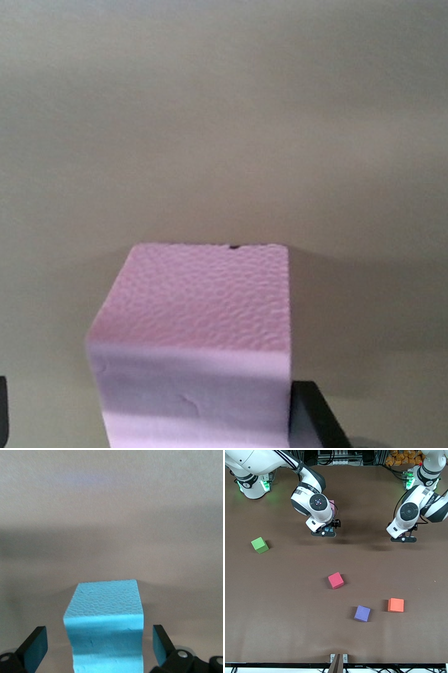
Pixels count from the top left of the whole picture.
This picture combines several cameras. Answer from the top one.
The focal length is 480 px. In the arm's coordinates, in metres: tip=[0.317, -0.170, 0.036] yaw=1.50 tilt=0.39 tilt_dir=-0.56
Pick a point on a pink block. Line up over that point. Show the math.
Pink block: pixel (195, 359)
Where the gripper would land: (149, 404)
Offset right in the picture ≈ 0.019 m
Offset up in the picture ≈ 0.034 m
Picture right, in the arm's axes = (cos(yaw), sin(yaw)) = (cos(1.50), sin(1.50)) = (0.071, 0.997)
Picture up, in the arm's axes = (-sin(yaw), cos(yaw)) = (-0.997, 0.071)
Move = offset right · picture right + offset up · picture up = 0.019 · (0.071, 0.997) + 0.034 · (-0.997, 0.071) = (-0.033, 0.021) m
Goal = tip + move = (0.317, -0.170) + (-0.033, 0.021) = (0.284, -0.149) m
Length of the move = √((-0.033)² + 0.021²) = 0.039 m
Lined up already (within 0.02 m)? 0.039 ≥ 0.02, so no
